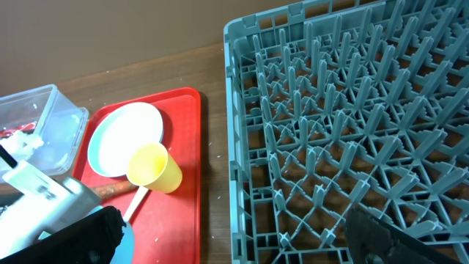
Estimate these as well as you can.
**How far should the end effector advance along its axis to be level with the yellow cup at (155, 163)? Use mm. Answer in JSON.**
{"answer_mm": 283}

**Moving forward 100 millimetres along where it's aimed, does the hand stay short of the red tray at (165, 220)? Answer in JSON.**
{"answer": true}

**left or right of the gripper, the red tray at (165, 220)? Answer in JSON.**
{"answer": "left"}

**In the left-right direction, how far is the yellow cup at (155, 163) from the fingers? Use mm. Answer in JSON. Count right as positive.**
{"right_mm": -136}

